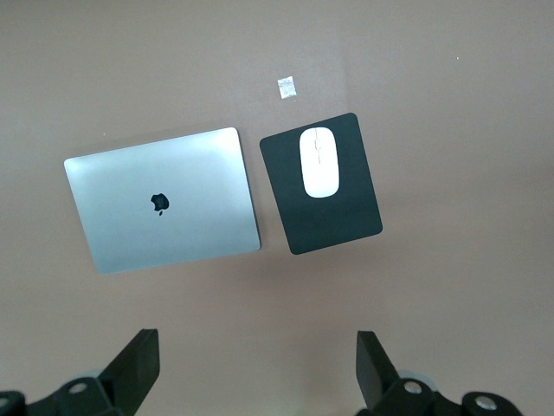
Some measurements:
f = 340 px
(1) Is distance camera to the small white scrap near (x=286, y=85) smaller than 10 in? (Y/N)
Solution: N
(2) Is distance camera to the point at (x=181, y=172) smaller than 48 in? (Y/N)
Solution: Y
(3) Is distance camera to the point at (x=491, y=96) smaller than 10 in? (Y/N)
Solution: N
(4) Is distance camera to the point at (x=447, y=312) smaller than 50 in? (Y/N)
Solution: Y
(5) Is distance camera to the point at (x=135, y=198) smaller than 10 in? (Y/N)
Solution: N
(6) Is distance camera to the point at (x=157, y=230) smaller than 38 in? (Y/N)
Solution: Y
